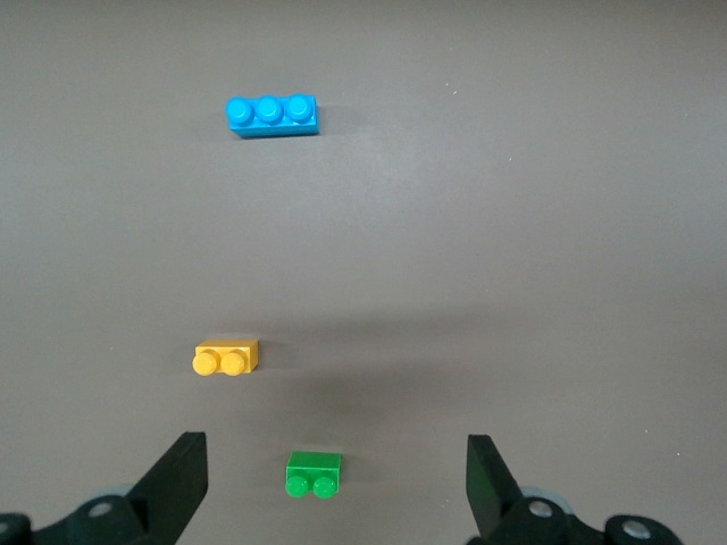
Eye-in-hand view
Q: From the green two-stud brick near (314, 471), is the gripper toward the right or left edge of the image?
A: right
Q: As pictured, is the block near (266, 116) to the left or the right of the gripper fingers?
A: left
Q: With the block near (266, 116) as the fixed target, is the green two-stud brick near (314, 471) moved down or up in the image?
A: up
